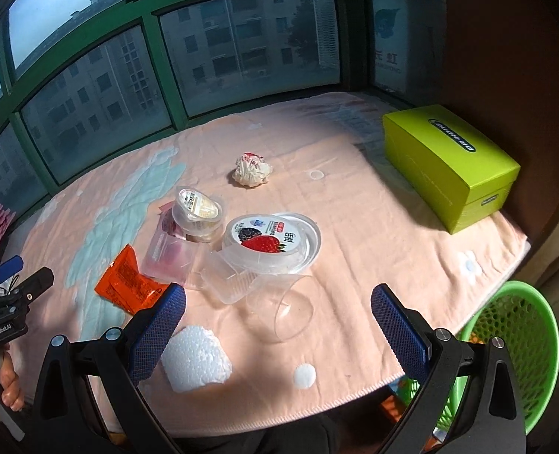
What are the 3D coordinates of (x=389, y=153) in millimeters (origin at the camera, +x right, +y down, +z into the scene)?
(198, -131, 364)

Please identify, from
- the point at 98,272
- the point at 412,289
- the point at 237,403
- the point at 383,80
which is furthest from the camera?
the point at 383,80

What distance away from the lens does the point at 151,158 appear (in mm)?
536

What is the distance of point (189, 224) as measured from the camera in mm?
268

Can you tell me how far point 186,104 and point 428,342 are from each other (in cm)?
78.5

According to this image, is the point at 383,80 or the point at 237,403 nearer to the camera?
the point at 237,403

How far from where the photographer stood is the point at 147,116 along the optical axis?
23.19 inches

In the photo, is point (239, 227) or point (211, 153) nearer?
point (239, 227)

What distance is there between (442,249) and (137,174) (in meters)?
0.642

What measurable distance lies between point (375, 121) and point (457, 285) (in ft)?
1.460

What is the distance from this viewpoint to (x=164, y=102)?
57.8cm

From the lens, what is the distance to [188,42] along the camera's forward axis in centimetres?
46.9

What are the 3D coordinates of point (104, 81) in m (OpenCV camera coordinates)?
(-0.542, -0.444, 0.443)

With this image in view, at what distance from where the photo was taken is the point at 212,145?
509mm

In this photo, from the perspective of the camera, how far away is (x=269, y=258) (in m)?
0.216

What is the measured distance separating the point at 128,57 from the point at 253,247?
0.699 metres

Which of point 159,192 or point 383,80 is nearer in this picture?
point 159,192

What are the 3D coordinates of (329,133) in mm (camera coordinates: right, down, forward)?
(110, -204, 467)

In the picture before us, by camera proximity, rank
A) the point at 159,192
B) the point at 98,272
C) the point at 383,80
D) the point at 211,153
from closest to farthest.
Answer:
the point at 98,272 < the point at 159,192 < the point at 211,153 < the point at 383,80

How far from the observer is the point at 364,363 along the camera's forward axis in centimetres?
17.7

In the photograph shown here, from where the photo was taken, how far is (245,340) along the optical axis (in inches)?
8.35

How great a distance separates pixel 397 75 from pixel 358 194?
2.669ft

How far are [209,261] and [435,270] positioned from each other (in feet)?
0.847
